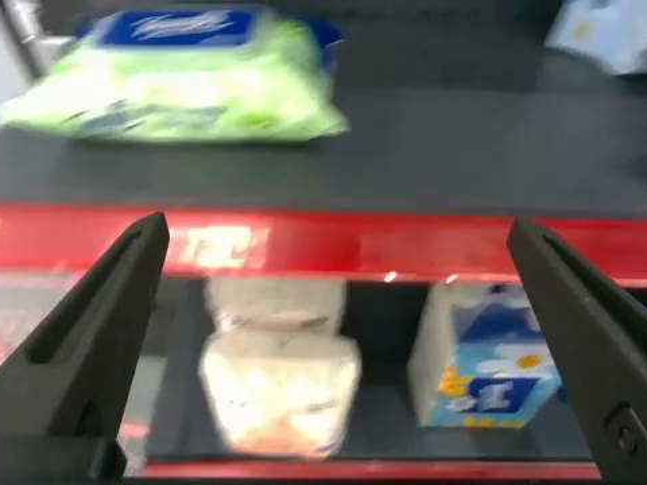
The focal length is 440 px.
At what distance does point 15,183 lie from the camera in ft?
0.827

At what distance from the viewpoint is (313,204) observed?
244 millimetres

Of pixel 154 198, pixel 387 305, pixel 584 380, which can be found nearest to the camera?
pixel 584 380

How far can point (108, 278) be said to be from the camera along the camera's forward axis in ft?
0.323

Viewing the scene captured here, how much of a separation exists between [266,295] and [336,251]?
11.00 inches

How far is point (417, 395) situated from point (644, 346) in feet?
1.759

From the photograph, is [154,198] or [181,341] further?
[181,341]

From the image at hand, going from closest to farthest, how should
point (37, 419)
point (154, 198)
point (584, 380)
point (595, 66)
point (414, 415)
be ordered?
1. point (37, 419)
2. point (584, 380)
3. point (154, 198)
4. point (595, 66)
5. point (414, 415)

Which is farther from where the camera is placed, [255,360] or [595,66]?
[255,360]

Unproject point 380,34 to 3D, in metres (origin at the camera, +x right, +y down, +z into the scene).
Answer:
(0.052, -0.192, 0.410)

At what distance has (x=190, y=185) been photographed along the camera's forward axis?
253 millimetres

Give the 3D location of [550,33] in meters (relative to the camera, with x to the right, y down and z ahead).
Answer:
(0.211, -0.195, 0.418)

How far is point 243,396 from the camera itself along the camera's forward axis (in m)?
0.447

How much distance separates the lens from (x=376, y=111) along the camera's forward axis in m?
0.313

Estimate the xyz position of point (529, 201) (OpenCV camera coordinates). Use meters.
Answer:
(0.115, -0.023, 0.251)

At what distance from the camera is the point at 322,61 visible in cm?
29.7

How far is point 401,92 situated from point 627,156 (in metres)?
0.155

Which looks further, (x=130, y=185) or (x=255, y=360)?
(x=255, y=360)

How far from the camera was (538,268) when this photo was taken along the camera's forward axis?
11.2cm

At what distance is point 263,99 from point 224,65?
2.9cm

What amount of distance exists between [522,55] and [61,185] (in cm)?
37.2

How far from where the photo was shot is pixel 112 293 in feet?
0.300

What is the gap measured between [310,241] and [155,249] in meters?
0.131
